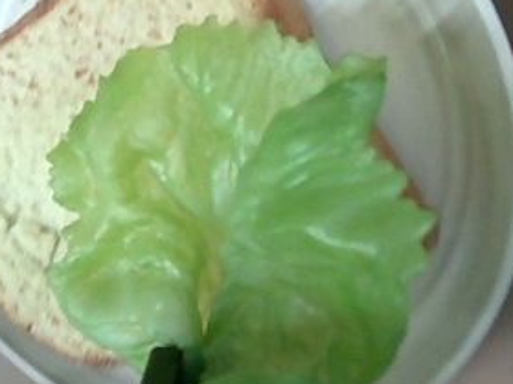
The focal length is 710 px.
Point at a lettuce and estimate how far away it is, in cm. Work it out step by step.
Location: (247, 236)
Edge pixels: (86, 335), (427, 211)
Size in pixels = √((427 − 86)² + (335 − 211)²) = 363 px
Physical size ≈ 7.9 cm
Distance from the camera = focal length × physical size / size in pixels = 710 × 7.9 / 363 = 15.5 cm
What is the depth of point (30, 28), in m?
0.202
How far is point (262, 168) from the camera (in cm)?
15.0
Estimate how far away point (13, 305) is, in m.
0.238
